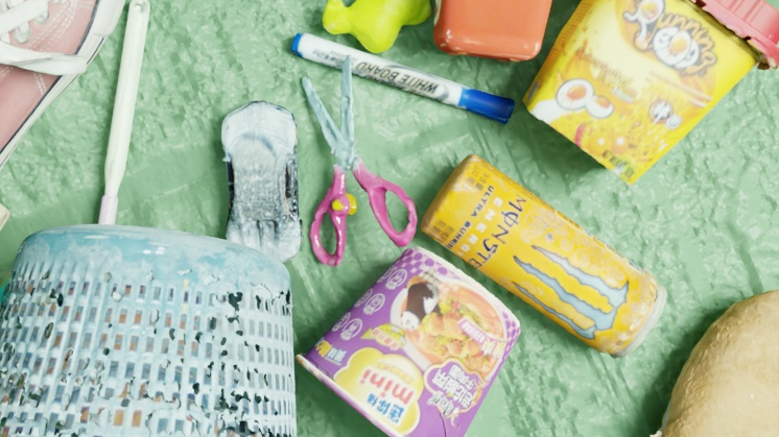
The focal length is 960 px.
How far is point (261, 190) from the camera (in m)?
0.587
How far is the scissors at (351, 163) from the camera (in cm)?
58.9
